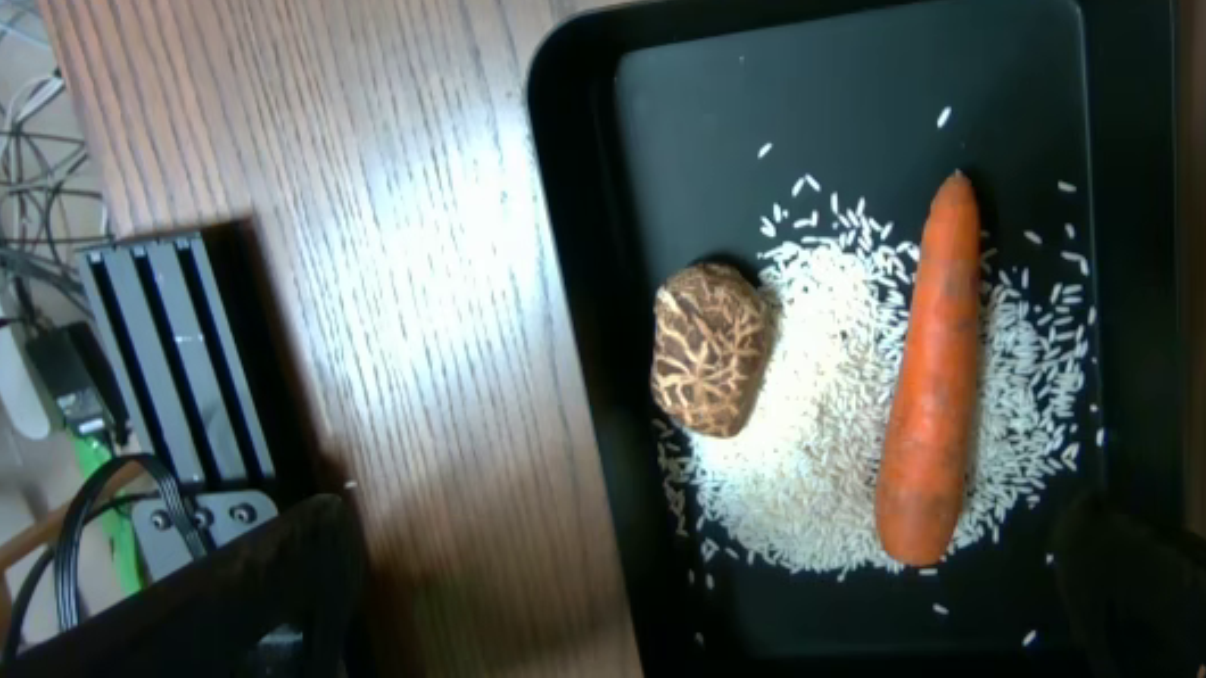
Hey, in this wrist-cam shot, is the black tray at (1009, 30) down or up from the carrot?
Up
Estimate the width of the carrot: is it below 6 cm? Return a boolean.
True
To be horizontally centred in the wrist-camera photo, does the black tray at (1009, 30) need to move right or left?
Left
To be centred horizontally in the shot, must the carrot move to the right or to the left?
Left
